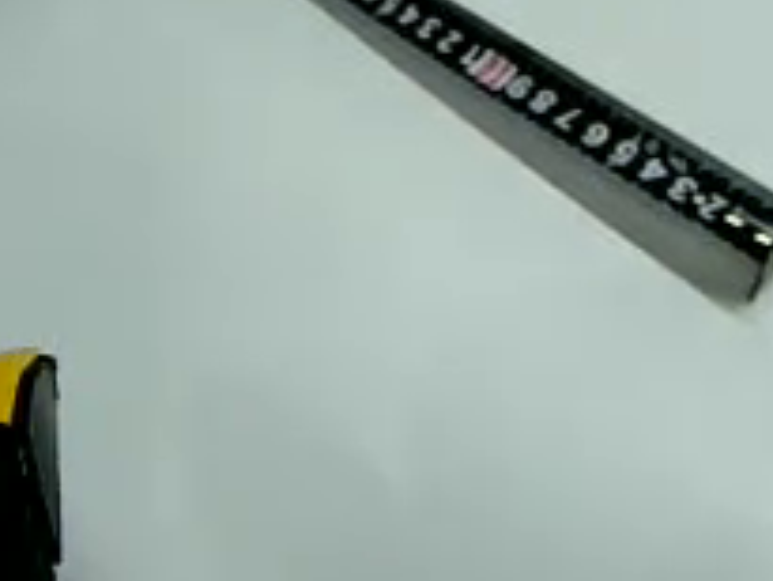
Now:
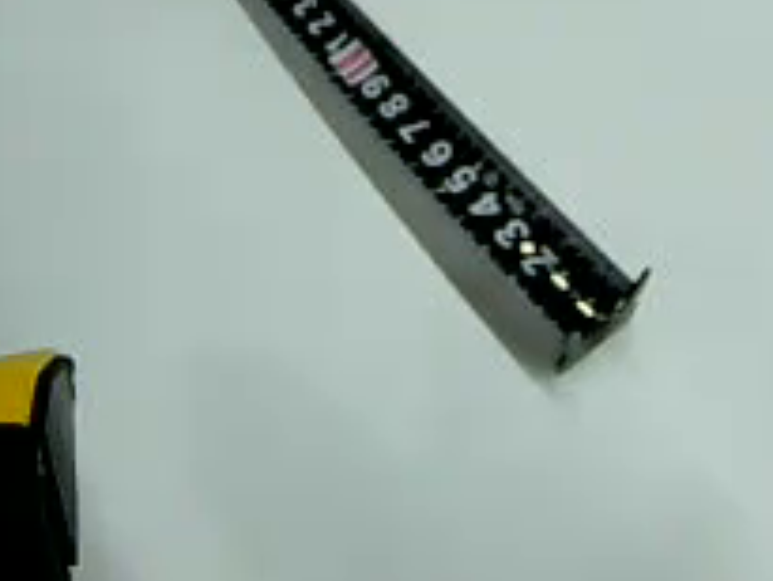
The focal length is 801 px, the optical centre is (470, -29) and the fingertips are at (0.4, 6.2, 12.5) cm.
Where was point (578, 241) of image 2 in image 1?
[743, 183]
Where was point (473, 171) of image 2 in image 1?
[633, 144]
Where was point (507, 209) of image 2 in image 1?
[673, 170]
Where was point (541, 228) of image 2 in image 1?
[707, 179]
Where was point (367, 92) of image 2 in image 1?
[514, 93]
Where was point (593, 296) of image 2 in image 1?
[767, 225]
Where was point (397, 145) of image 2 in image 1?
[559, 134]
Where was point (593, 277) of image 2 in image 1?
[763, 210]
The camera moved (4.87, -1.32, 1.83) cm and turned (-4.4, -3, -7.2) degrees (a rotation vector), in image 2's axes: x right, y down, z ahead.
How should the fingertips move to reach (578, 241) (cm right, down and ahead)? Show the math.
Match in image 1: (743, 183)
Lens distortion: significant, but it mostly cancels in the depth
With the camera's turn undone = (743, 183) rotated by (4.4, 3, 7.2) degrees = (760, 157)
Shift in x = 760 − 578 = 182 px
Pixels from centre = 760 − 470 = 290 px
Depth = (focal length × move right − pixels from centre × move ahead) ÷ shift = (801 × 4.87 − 290 × 1.83) ÷ 182 = (3900.87 − 530.7) ÷ 182 = 3370.17 ÷ 182 = 18.5 cm
Right of the camera ≈ 2.6 cm
Down from the camera ≈ 6.5 cm
From the fingertips = (right, down, depth) − fingertips = (2.6, 6.5, 18.5) − (0.4, 6.2, 12.5) = (2.2, 0.3, 6.0) cm
Between the fingers? no
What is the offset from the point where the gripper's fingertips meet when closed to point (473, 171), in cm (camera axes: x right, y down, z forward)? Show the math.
Match in image 1: (633, 144)
Lens distortion: small
With the camera's turn undone = (633, 144) rotated by (4.4, 3, 7.2) degrees = (655, 104)
Shift in x = 655 − 473 = 182 px
Pixels from centre = 655 − 470 = 185 px
Depth = (focal length × move right − pixels from centre × move ahead) ÷ shift = (801 × 4.87 − 185 × 1.83) ÷ 182 = (3900.87 − 338.55) ÷ 182 = 3562.32 ÷ 182 = 19.6 cm
Right of the camera = (x − centre x) × depth ÷ focal length = (473 − 470) × 19.6 ÷ 801 = 0.1 cm
Down from the camera = (y − centre y) × depth ÷ focal length = (171 − (-29)) × 19.6 ÷ 801 = 4.9 cm
From the fingertips = (right, down, depth) − fingertips = (0.1, 4.9, 19.6) − (0.4, 6.2, 12.5) = (-0.3, -1.3, 7.1) cm
Between the fingers? no
